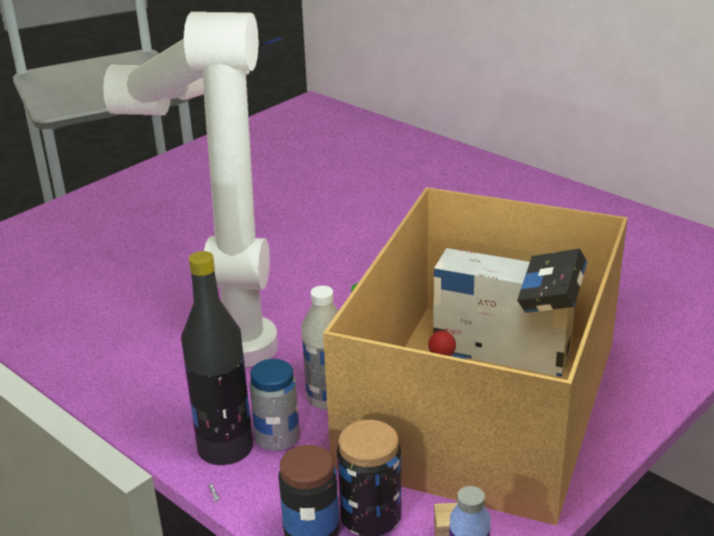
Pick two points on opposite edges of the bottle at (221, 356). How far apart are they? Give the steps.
Real size ≈ 7.4 cm
Edge pixels: (184, 361), (243, 354)
Size in pixels = sqrt((243 - 184)^2 + (361 - 354)^2) = 59 px
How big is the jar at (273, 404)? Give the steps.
Real size ≈ 12.5 cm
Edge pixels: (270, 358), (277, 450)
Size in pixels = sqrt((277 - 270)^2 + (450 - 358)^2) = 92 px
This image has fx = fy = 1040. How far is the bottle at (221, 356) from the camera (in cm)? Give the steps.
Distance from the camera = focal length * real size / size in pixels = 1040 * 7.4 / 59 = 130.4 cm
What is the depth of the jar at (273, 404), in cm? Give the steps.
Distance from the camera = focal length * real size / size in pixels = 1040 * 12.5 / 92 = 141.3 cm
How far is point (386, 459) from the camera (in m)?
1.205
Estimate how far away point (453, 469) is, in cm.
128.7
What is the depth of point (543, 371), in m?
1.520
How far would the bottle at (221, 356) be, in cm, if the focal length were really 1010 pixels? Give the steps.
Distance from the camera = focal length * real size / size in pixels = 1010 * 7.4 / 59 = 126.7 cm
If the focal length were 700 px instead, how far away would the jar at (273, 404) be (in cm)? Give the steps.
Distance from the camera = focal length * real size / size in pixels = 700 * 12.5 / 92 = 95.1 cm
